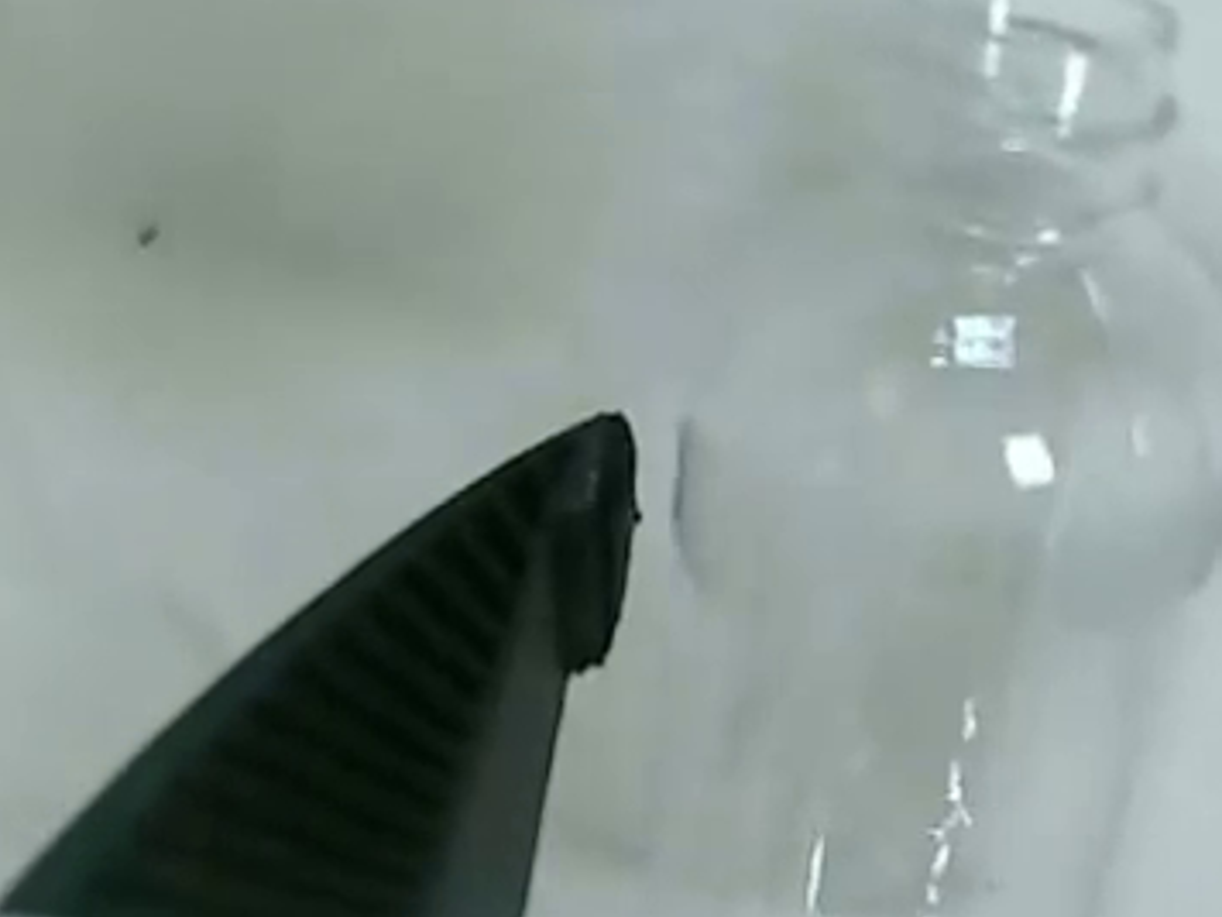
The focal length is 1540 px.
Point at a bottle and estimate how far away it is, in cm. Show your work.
Position in the image: (925, 475)
Edges: (679, 537), (1195, 581)
Apparent span = √((1195 − 679)² + (581 − 537)²) = 518 px
True span ≈ 5.1 cm
Depth = focal length × true span / apparent span = 1540 × 5.1 / 518 = 15.2 cm
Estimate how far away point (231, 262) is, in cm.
14.3
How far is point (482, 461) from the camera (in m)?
0.150
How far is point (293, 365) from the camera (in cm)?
14.7
